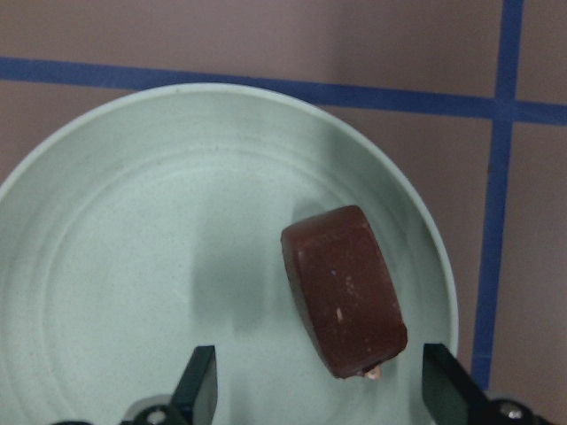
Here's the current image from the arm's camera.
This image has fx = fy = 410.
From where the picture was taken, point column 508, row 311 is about one hundred ninety-six millimetres away.
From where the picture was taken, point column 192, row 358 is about one hundred thirty-nine millimetres away.
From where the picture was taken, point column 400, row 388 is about one hundred eighty-three millimetres away.
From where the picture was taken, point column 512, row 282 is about one hundred ninety-six millimetres away.
